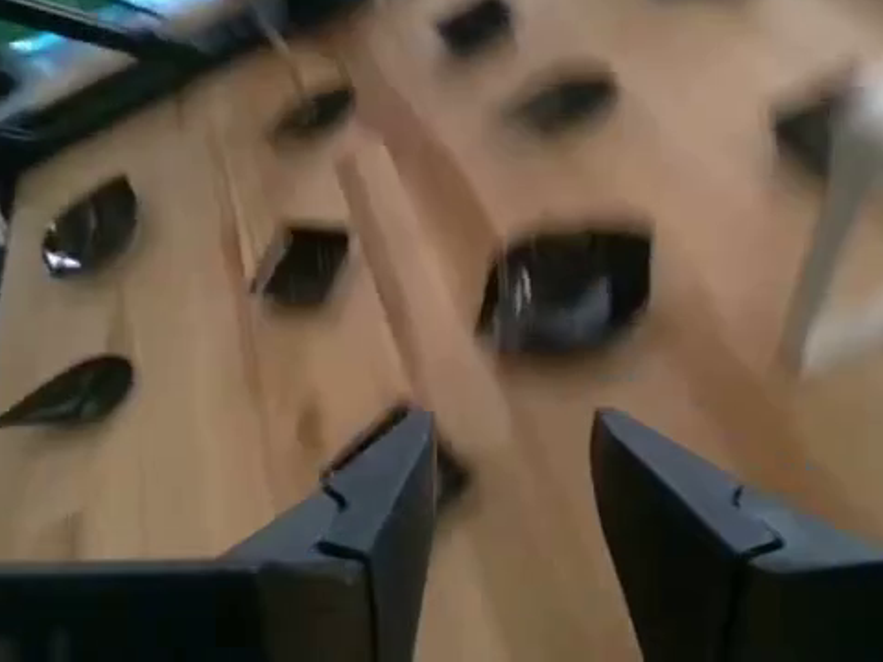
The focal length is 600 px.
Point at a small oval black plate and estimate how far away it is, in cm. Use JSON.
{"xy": [93, 229], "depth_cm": 49.0}
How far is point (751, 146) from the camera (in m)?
0.366
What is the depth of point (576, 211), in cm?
38.0
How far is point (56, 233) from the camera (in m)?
0.497
